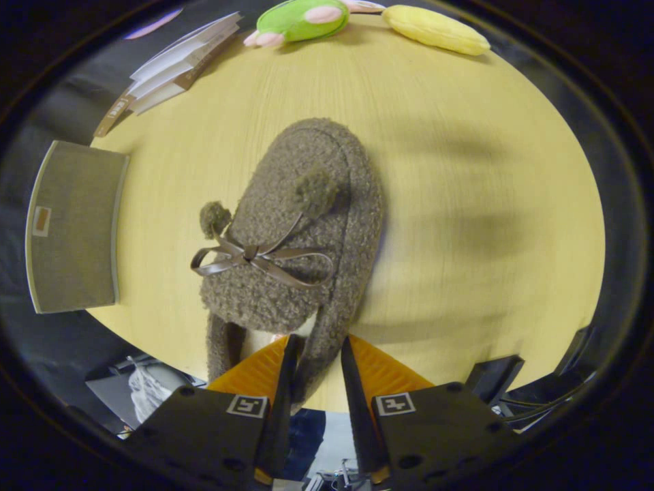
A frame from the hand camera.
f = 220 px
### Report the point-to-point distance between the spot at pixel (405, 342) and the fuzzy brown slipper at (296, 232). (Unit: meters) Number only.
0.135

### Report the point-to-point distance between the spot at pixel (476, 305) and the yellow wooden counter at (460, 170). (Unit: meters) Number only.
0.131

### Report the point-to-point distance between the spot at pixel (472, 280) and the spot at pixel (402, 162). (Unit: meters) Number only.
0.124

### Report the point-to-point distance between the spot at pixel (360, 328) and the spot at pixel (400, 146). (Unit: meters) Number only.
0.174

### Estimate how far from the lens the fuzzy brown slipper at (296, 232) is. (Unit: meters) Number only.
0.096

